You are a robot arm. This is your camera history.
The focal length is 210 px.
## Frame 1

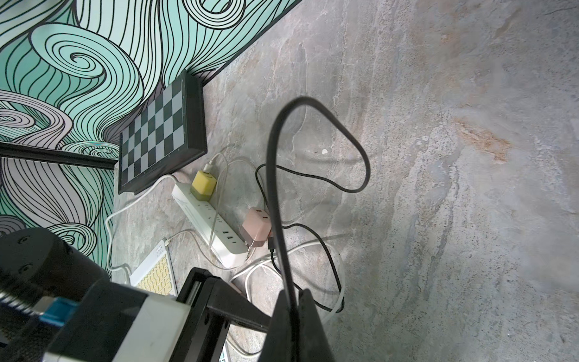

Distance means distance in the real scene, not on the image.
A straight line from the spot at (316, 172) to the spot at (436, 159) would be 14 cm long.
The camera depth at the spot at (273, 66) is 37 cm.
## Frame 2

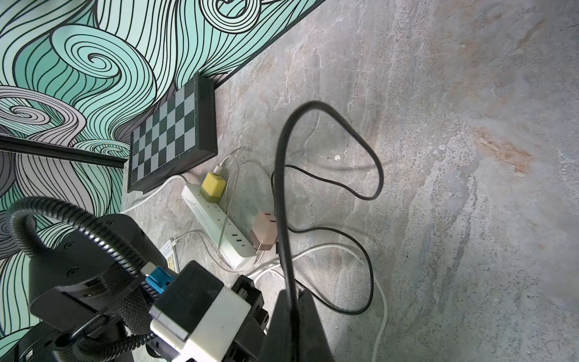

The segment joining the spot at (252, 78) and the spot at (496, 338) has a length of 48 cm.
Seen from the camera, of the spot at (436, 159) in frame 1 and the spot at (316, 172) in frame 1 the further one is the spot at (316, 172) in frame 1.
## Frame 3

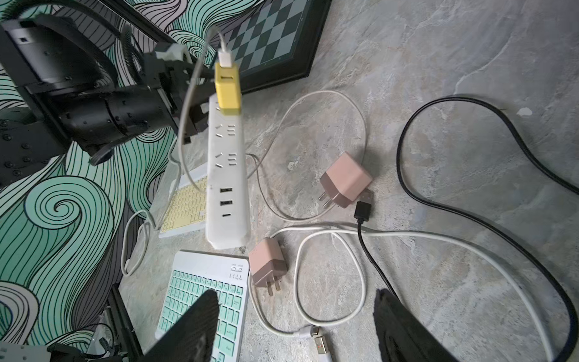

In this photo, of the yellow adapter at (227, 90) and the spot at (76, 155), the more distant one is the spot at (76, 155).
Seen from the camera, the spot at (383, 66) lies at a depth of 27 cm.
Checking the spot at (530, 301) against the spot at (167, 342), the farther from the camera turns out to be the spot at (530, 301).
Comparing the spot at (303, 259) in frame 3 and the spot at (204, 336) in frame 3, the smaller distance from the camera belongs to the spot at (204, 336) in frame 3.
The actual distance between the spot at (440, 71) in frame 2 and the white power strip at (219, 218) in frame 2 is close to 38 cm.
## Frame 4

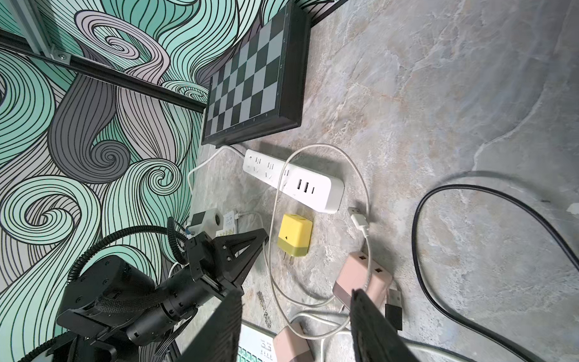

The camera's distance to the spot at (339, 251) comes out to 25 cm.
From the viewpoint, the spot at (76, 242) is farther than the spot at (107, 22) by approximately 16 cm.
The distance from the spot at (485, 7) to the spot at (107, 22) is 63 cm.
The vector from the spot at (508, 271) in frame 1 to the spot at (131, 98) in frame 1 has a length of 75 cm.
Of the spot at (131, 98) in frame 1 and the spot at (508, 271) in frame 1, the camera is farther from the spot at (131, 98) in frame 1.
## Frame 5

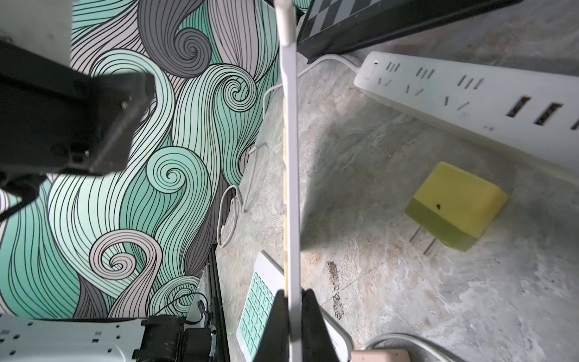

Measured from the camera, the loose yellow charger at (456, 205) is 14 cm away.
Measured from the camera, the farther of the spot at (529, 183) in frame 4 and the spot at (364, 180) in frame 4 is the spot at (364, 180) in frame 4.
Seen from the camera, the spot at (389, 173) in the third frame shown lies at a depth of 22 cm.
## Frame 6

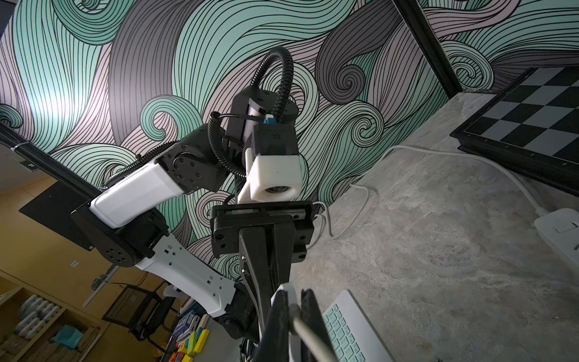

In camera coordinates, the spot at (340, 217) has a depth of 63 cm.
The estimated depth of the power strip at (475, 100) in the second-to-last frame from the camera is 14 cm.
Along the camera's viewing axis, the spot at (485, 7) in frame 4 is 17 cm out.
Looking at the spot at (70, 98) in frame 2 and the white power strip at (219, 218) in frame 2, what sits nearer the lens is the white power strip at (219, 218) in frame 2.
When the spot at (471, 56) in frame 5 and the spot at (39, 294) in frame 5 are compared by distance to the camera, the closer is the spot at (471, 56) in frame 5.
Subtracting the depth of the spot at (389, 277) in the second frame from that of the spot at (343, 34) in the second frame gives 7 cm.
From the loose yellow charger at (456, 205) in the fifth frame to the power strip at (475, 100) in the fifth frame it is 7 cm.
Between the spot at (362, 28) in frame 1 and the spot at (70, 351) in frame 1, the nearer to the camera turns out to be the spot at (70, 351) in frame 1.
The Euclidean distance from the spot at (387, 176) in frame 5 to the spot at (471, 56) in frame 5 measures 11 cm.
